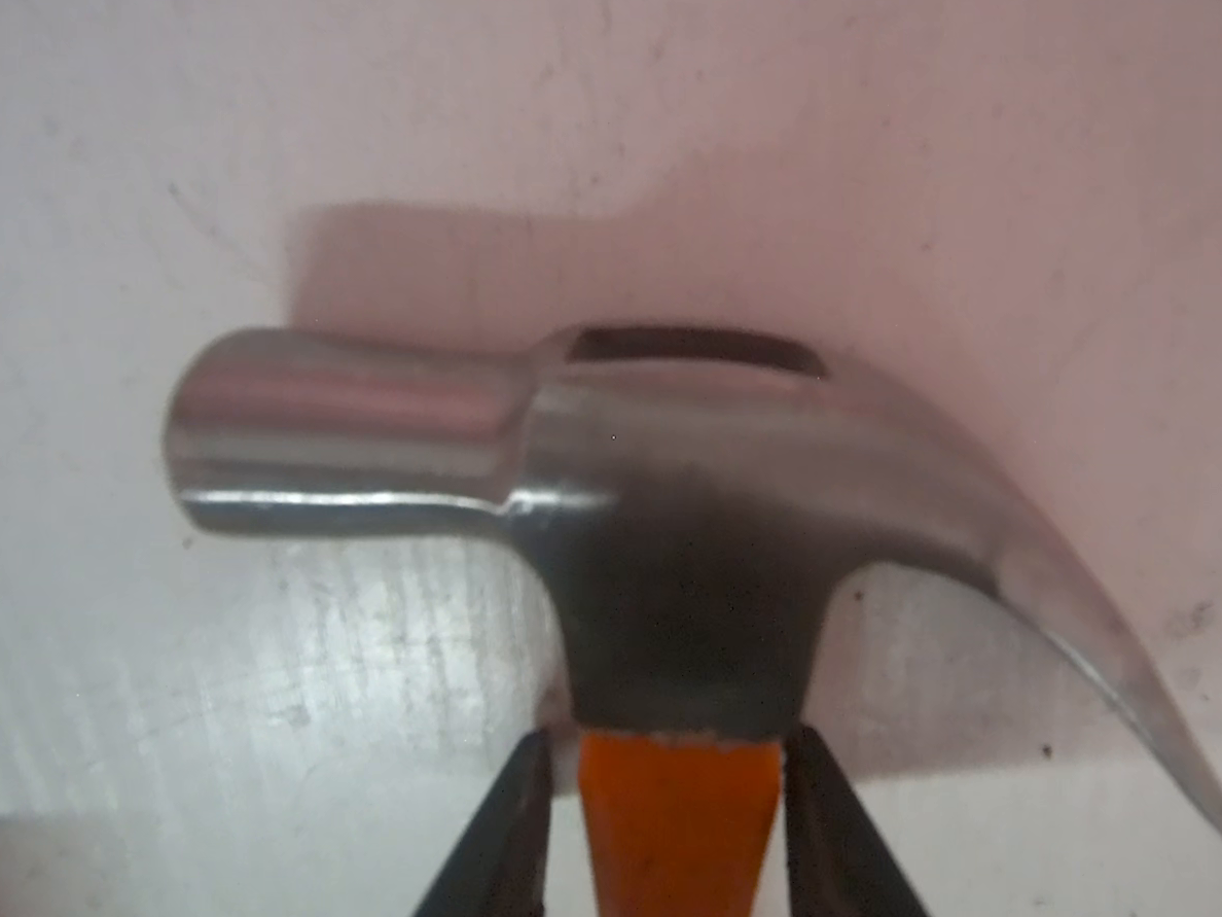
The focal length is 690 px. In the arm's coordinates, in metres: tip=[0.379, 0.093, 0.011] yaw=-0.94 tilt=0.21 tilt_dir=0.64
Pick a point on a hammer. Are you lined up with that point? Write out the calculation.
Hammer: pixel (661, 507)
Spot straight below the gripper: (681, 769)
Gap right in the picture ≈ -0.003 m
Gap up in the picture ≈ 0.044 m
Picture right, in the arm's axes = (cos(yaw), sin(yaw)) = (cos(-0.94), sin(-0.94)) = (0.590, -0.808)
Picture up, in the arm's axes = (-sin(yaw), cos(yaw)) = (0.808, 0.590)
Move = gap right × picture right + gap up × picture up = -0.003 × (0.590, -0.808) + 0.044 × (0.808, 0.590) = (0.034, 0.028) m
Target = tip + move = (0.379, 0.093) + (0.034, 0.028) = (0.413, 0.121) m
Distance to move = √(0.034² + 0.028²) = 0.044 m
Lined up (within 0.02 m)? 0.044 ≥ 0.02, so no
